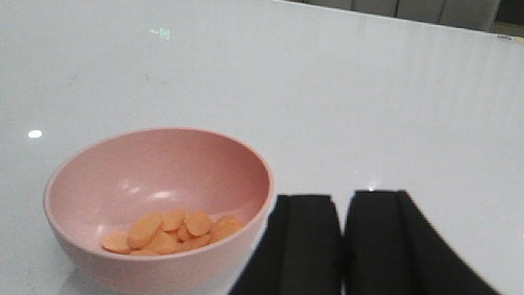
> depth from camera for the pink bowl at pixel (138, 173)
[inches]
14.6
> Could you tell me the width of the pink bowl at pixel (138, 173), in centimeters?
12.7
